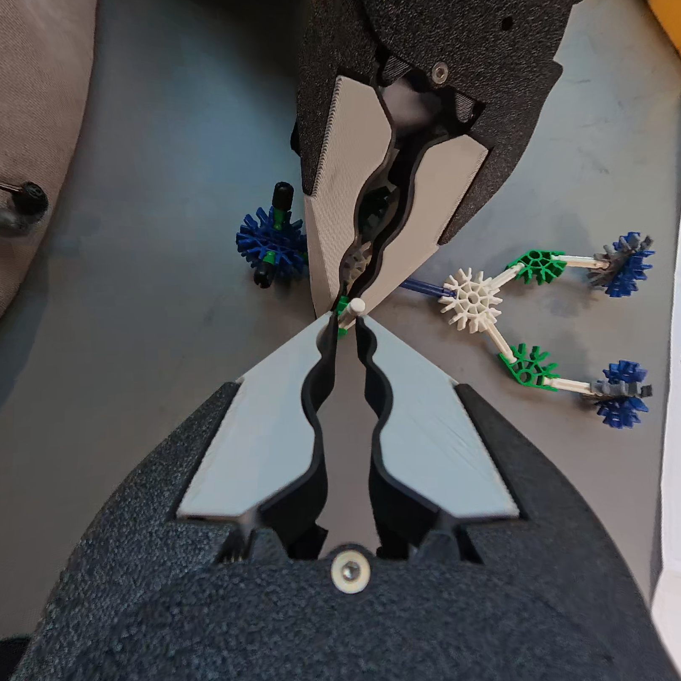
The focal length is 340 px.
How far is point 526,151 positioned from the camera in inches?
9.19

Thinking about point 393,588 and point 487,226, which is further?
point 487,226

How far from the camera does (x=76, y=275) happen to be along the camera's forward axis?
0.596 ft

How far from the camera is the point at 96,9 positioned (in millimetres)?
214

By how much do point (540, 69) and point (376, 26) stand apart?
6.1 cm

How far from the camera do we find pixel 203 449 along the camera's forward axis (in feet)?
0.249

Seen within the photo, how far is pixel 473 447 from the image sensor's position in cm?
7.6

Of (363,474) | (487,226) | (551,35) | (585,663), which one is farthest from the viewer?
(487,226)

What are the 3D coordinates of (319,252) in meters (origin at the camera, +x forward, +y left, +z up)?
(0.152, 0.009, 0.038)

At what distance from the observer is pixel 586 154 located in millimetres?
239

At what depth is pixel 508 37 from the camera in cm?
11.7

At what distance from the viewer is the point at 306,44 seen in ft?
0.384

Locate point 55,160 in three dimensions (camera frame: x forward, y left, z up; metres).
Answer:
(0.185, 0.147, 0.092)

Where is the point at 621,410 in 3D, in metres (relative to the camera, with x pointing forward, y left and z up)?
(0.184, -0.158, -0.040)

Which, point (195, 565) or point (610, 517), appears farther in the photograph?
point (610, 517)

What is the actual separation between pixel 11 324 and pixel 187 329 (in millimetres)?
82

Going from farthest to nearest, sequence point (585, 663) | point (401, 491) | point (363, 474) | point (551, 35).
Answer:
1. point (363, 474)
2. point (551, 35)
3. point (401, 491)
4. point (585, 663)

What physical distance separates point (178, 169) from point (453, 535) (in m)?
0.223

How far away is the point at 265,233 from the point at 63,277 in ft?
0.354

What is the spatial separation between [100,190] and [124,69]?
0.078 m

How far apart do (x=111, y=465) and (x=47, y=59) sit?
0.662ft

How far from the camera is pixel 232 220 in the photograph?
19.8 cm

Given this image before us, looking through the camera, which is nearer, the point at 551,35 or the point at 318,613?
the point at 318,613
